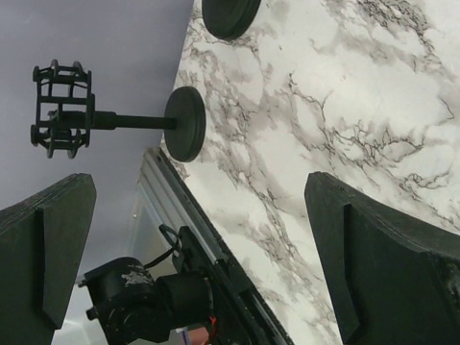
Counting only the direction the gripper points, the small black stand at pixel 65,129 is ahead of the jaw tips by 18.7 cm.
The small black stand at pixel 65,129 lies to the gripper's left.
